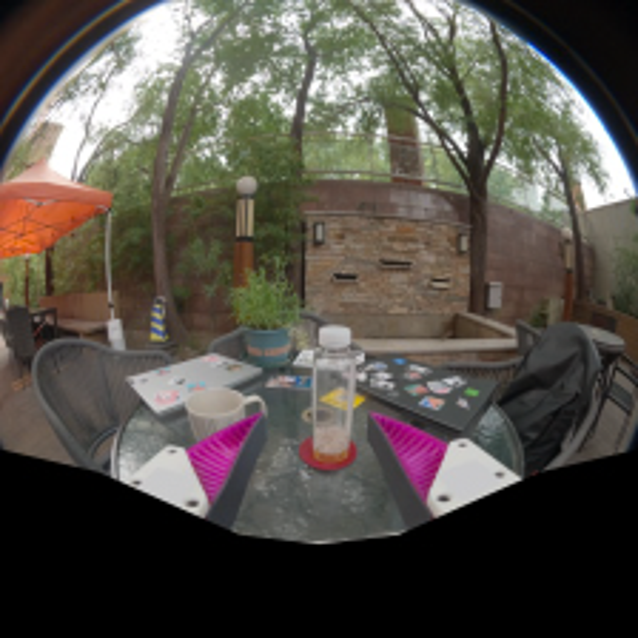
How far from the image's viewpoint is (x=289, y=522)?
207 millimetres

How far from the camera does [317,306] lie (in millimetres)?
3206

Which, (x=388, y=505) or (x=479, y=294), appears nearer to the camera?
(x=388, y=505)

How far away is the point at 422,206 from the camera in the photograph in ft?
9.73

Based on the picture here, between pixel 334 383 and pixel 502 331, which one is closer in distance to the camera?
pixel 334 383

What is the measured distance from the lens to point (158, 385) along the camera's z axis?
0.47m

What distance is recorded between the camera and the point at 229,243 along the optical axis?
2867mm

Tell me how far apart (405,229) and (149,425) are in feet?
10.93

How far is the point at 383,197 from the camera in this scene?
2961 millimetres

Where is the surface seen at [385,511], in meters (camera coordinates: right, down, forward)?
(0.078, 0.231, 0.219)

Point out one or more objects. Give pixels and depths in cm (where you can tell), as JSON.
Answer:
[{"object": "glass table", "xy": [314, 502]}, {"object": "orange umbrella", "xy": [44, 206]}, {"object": "stone wall", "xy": [385, 257], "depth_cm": 308.7}, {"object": "potted plant", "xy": [266, 309], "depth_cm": 67.1}, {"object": "clear plastic bottle", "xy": [334, 388]}, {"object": "pale cup", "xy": [223, 411]}]

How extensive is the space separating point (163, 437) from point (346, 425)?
0.31 m

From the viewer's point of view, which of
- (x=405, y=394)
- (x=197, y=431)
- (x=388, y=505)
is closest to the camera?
(x=388, y=505)

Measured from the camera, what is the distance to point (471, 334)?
271.6 cm

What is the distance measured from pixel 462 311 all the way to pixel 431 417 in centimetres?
338.0

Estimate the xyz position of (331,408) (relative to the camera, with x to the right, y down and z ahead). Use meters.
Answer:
(0.014, 0.116, 0.304)

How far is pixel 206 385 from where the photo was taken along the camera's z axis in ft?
1.66

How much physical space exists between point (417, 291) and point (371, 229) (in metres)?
1.03
